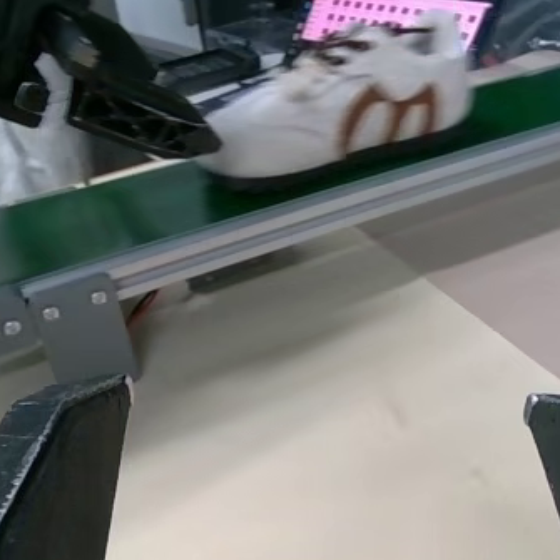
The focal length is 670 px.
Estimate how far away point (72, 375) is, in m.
0.316
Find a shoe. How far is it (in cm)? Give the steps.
Pixel: (335, 106)
Edge pixels: (314, 47), (346, 156)
Size in the image = √((346 − 314)² + (156 − 47)²) = 114 px
Actual size ≈ 5.8 cm
Distance from the camera = focal length × actual size / size in the image = 670 × 5.8 / 114 = 34.1 cm
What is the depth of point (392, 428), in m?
0.304
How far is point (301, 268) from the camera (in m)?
0.409
